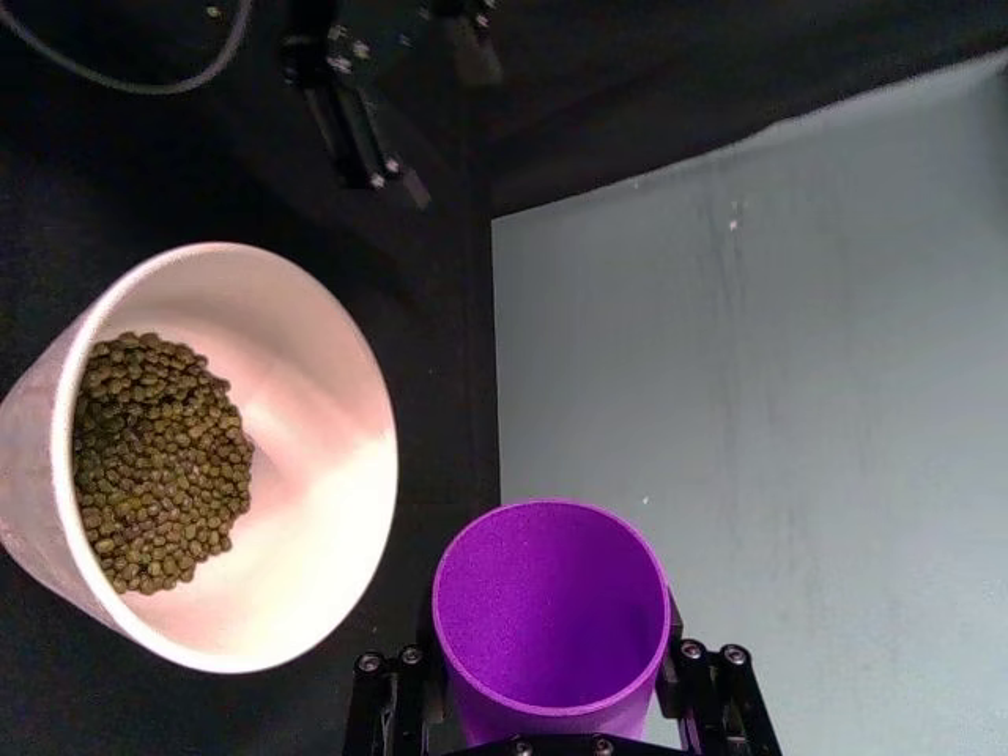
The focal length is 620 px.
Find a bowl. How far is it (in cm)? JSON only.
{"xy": [323, 474], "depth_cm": 26.5}
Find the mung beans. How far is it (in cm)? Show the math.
Position in the image: (159, 460)
Endpoints: (163, 339), (163, 589)
Span in pixels = 589 − 339 = 250 px
True span ≈ 9.4 cm
Distance from the camera = focal length × true span ÷ span in pixels = 620 × 9.4 ÷ 250 = 23.3 cm
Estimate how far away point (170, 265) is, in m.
0.18
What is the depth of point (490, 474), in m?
0.49
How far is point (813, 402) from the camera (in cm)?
67.8
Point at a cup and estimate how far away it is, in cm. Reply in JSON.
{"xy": [552, 619], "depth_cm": 16.7}
